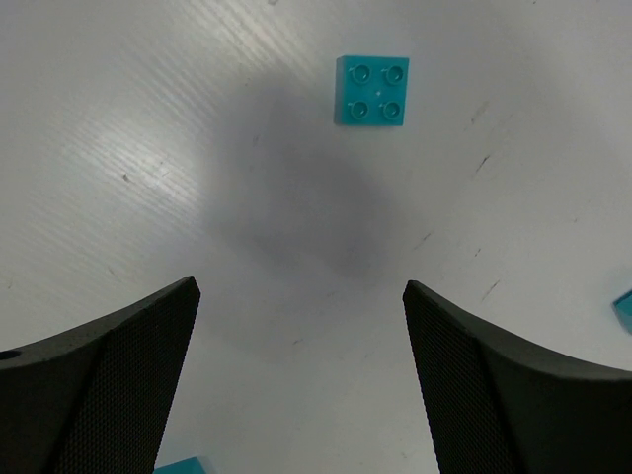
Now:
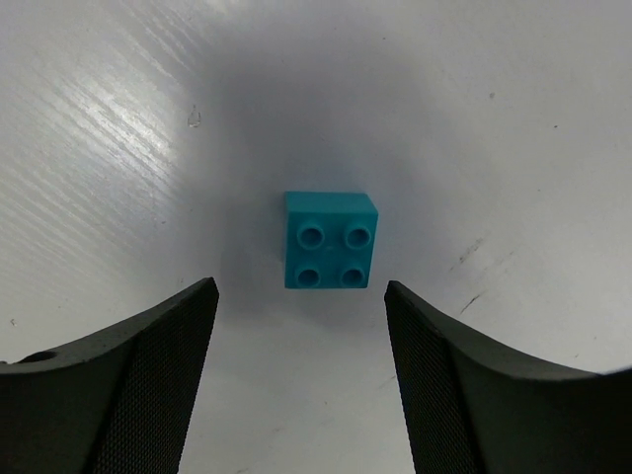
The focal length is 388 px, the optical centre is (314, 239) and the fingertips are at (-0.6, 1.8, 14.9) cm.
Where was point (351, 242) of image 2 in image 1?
[390, 77]
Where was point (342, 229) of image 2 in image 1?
[384, 68]
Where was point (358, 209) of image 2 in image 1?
[396, 55]
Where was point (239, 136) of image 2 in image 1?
[305, 12]
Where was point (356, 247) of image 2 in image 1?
[394, 82]
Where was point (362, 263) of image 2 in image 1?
[399, 97]
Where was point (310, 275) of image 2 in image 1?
[361, 106]
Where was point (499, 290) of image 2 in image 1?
[504, 151]
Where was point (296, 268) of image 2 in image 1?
[351, 100]
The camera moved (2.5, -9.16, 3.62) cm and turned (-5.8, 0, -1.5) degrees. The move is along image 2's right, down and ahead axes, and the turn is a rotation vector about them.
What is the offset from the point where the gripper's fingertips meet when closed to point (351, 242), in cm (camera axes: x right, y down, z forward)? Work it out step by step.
Same point in image 1: (390, 77)
Lens distortion: small
Without the rotation = (390, 77) rotated by (5.8, 0, 1.5) degrees = (399, 31)
Shift in y = 31 - 242 = -211 px
Pixels from centre = 31 - 239 = -208 px
Depth = (focal length × move down - pixels from centre × move ahead) / shift = (388 × (-9.16) - (-208) × 3.62) / (-211) = (-3554.08 - (-752.96)) / (-211) = -2801.12 / (-211) = 13.3 cm
Right of the camera = (x - centre x) × depth / focal length = (351 - 314) × 13.3 / 388 = 1.3 cm
Down from the camera = (y - centre y) × depth / focal length = (242 - 239) × 13.3 / 388 = 0.1 cm
Offset = (right, down, depth) - fingertips = (1.3, 0.1, 13.3) - (-0.6, 1.8, 14.9) = (1.9, -1.7, -1.6) cm
Between the fingers? no
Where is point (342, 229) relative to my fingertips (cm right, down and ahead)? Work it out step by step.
Same point in image 1: (384, 68)
Lens distortion: small
Without the rotation = (384, 68) rotated by (5.8, 0, 1.5) degrees = (393, 21)
Shift in y = 21 - 229 = -208 px
Pixels from centre = 21 - 239 = -218 px
Depth = (focal length × move down - pixels from centre × move ahead) / shift = (388 × (-9.16) - (-218) × 3.62) / (-208) = (-3554.08 - (-789.16)) / (-208) = -2764.92 / (-208) = 13.3 cm
Right of the camera = (x - centre x) × depth / focal length = (342 - 314) × 13.3 / 388 = 1.0 cm
Down from the camera = (y - centre y) × depth / focal length = (229 - 239) × 13.3 / 388 = -0.3 cm
Offset = (right, down, depth) - fingertips = (1.0, -0.3, 13.3) - (-0.6, 1.8, 14.9) = (1.6, -2.1, -1.6) cm
Between the fingers? no
